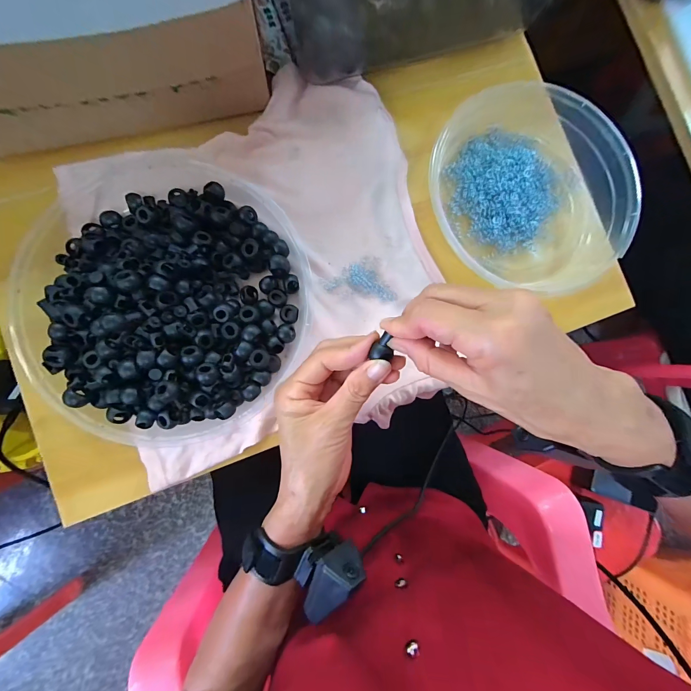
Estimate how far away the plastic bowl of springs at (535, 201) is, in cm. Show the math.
Edges: (542, 82), (542, 295)
Real size ≈ 21.1 cm
Size in the image = 295 - 82 = 213 px
Focal length ≈ 310 px
Depth = focal length × real size / size in the image = 310 × 21.1 / 213 = 30.7 cm
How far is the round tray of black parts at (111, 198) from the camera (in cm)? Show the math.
Edges: (7, 293), (310, 293)
Real size ≈ 26.3 cm
Size in the image = 310 - 7 = 303 px
Depth = focal length × real size / size in the image = 310 × 26.3 / 303 = 26.9 cm
